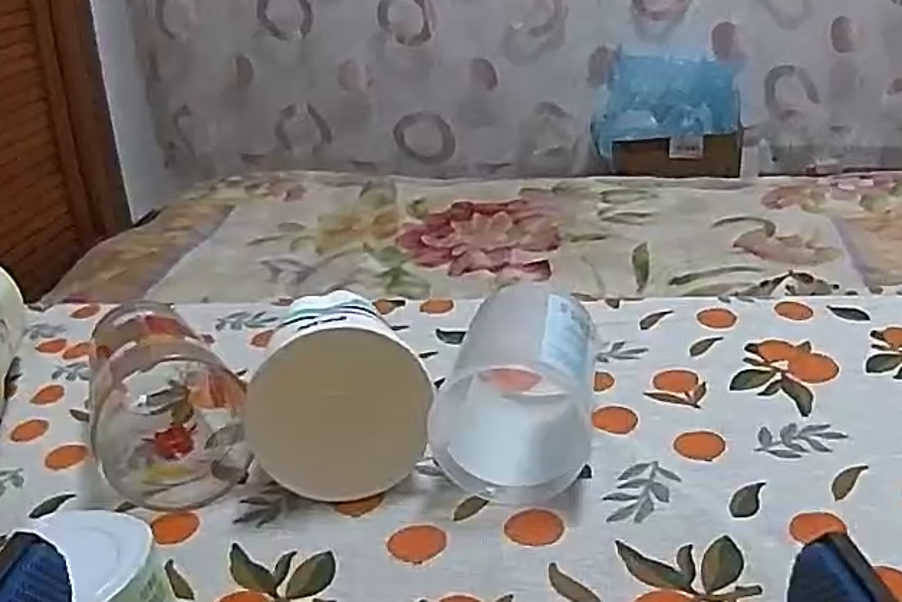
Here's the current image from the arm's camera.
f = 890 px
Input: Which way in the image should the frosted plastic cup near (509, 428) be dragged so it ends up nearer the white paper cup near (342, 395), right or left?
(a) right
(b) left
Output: b
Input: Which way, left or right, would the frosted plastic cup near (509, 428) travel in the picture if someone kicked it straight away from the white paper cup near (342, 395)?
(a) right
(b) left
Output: a
